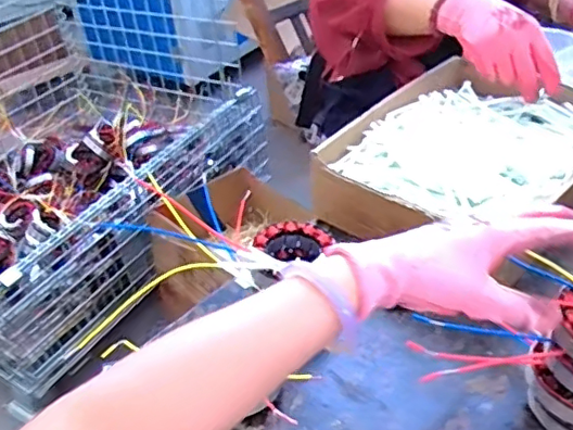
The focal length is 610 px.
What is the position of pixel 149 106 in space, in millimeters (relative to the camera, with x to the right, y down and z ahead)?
(-370, -287, 1651)

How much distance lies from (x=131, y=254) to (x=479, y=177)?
790 millimetres

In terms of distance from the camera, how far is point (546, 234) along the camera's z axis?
40.5 cm

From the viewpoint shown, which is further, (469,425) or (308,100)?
(308,100)

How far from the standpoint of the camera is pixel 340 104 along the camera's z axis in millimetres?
1181

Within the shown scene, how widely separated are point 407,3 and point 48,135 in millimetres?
1208

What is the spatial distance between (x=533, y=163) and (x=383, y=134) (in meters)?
0.16

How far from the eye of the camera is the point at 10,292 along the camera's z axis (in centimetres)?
102.2

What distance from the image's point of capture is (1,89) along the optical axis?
163.7 cm

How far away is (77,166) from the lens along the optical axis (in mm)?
1407

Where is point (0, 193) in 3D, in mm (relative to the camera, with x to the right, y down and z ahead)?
(-694, -50, 1465)

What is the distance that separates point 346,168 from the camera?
69.6 centimetres

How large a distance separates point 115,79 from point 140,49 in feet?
0.88

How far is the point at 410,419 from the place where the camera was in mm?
511

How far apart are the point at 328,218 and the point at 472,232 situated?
0.32 meters

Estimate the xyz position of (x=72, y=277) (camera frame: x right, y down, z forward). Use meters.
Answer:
(-0.406, 0.118, 1.135)

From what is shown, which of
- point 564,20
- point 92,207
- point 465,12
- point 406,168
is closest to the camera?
point 406,168

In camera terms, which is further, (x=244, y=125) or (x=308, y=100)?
(x=244, y=125)

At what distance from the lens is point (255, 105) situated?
1.47m

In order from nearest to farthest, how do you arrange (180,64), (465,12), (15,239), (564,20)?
(465,12) < (564,20) < (15,239) < (180,64)

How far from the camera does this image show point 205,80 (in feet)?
5.31

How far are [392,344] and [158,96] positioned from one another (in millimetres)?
1245
